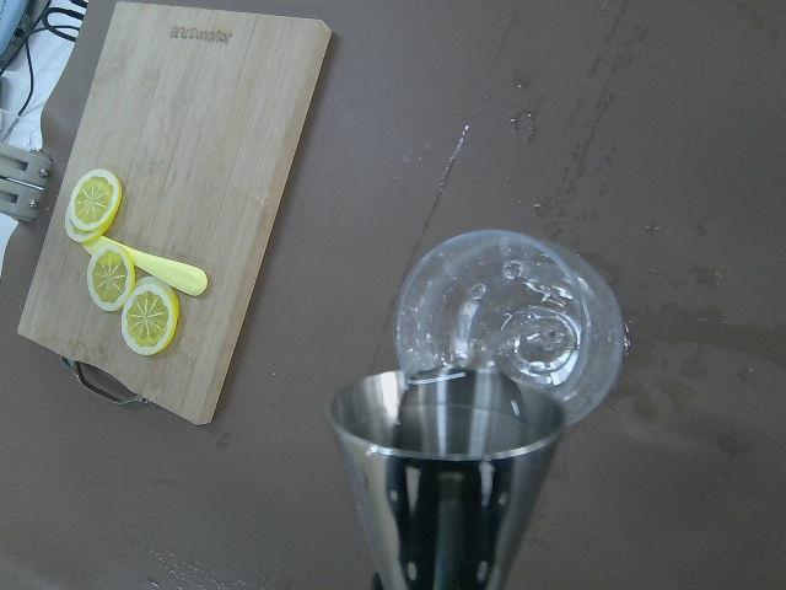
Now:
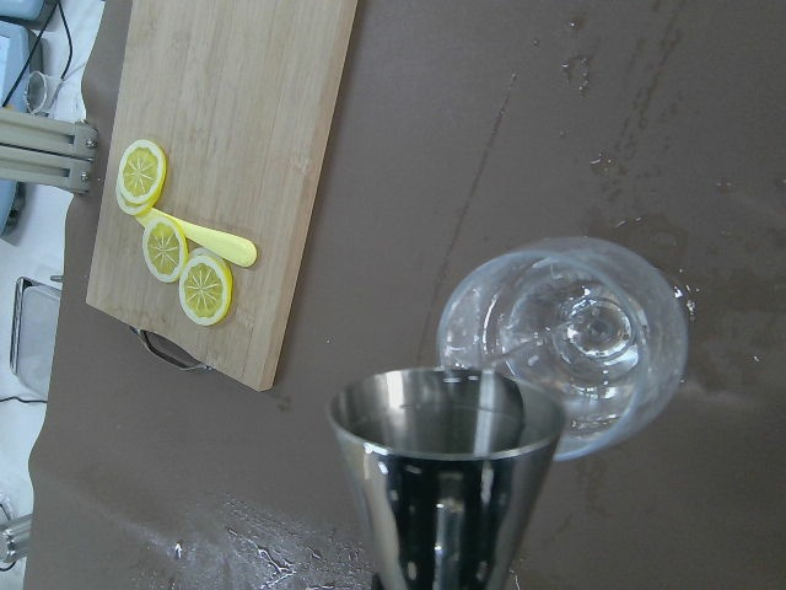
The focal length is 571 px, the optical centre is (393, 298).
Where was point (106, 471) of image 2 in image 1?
[16, 518]
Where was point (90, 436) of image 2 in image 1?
[2, 480]
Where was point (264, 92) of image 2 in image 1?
[229, 129]
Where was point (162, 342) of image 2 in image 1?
[96, 374]
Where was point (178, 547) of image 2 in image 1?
out of view
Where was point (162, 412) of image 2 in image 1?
[88, 451]
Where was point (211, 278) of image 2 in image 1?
[157, 306]
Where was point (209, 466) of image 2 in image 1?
[134, 509]
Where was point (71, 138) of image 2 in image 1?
[24, 165]
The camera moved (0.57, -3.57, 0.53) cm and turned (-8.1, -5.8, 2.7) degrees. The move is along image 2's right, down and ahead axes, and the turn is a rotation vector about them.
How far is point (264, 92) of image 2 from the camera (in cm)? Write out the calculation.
In image 1: (229, 129)
Lens distortion: small
Without the rotation = (229, 129) rotated by (8.1, 5.8, -2.7) degrees = (273, 49)
Shift in y = 49 - 92 = -43 px
Pixels from centre = 49 - 298 = -249 px
Depth = (focal length * move down - pixels from centre * move ahead) / shift = (571 * (-3.57) - (-249) * 0.53) / (-43) = (-2038.47 - (-131.97)) / (-43) = -1906.5 / (-43) = 44.3 cm
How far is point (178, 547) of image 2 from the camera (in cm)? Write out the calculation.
In image 1: out of view, so can't triangulate
Depth ≈ 54.3 cm
